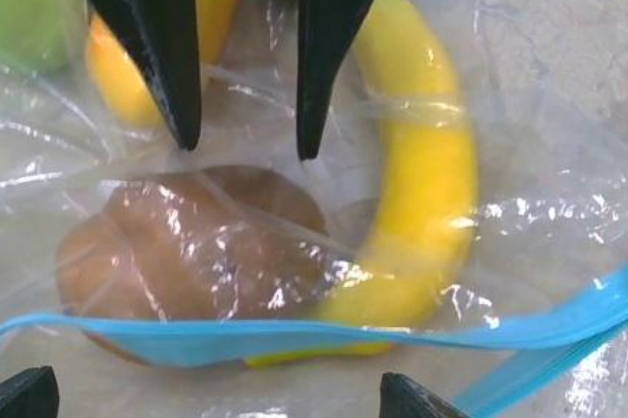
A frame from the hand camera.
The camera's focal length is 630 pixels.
1. Hey, quick one: is the green pear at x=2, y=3 or the yellow banana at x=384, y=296 closer to the gripper's fingertips?
yellow banana
2. Measured from the camera's view, what's the offset of the yellow banana at x=384, y=296 from the brown kiwi at x=176, y=255 in left/right, up/down and forward/back? [cm] Positive means right and down and forward.
6.7, 1.3, 0.7
3. To bring the green pear to the bag at x=227, y=277, is the motion to the right or to the left in the image?
right
4. Which way, up or down in the image, would the bag at x=227, y=277 have to slide to end up at the green pear?
up
5. Suppose the gripper extends 2.5 centimetres forward. Do the fingertips end up beyond the point level with the bag at x=227, y=277? Yes or no?
no
